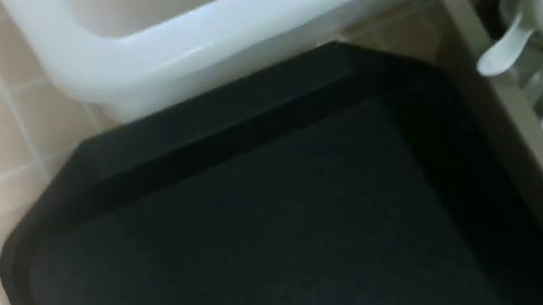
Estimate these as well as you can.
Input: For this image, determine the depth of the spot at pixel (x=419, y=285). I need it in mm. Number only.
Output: 451
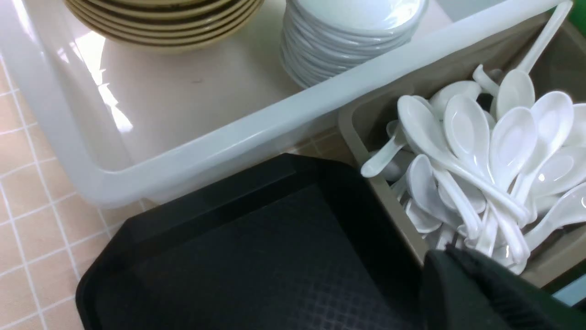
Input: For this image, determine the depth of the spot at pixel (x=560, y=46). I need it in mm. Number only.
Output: 465
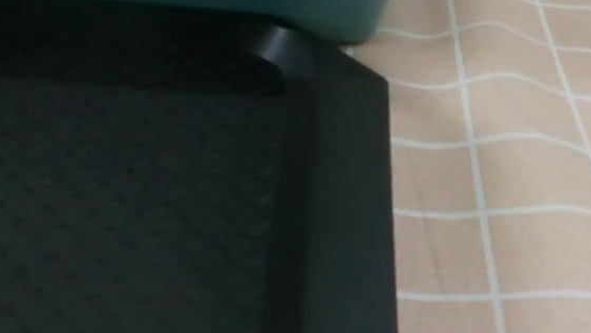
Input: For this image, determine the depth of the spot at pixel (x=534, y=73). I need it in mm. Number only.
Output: 397
